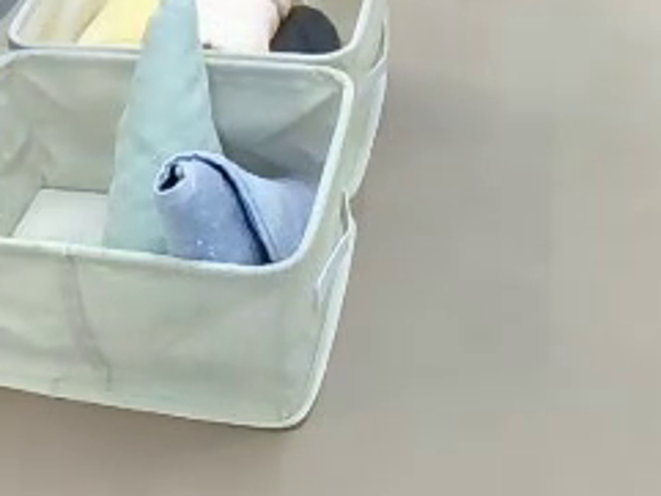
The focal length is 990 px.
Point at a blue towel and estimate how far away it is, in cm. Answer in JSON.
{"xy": [229, 215], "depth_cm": 56.3}
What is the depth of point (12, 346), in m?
0.652
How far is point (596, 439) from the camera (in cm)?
61.2
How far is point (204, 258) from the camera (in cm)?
57.4
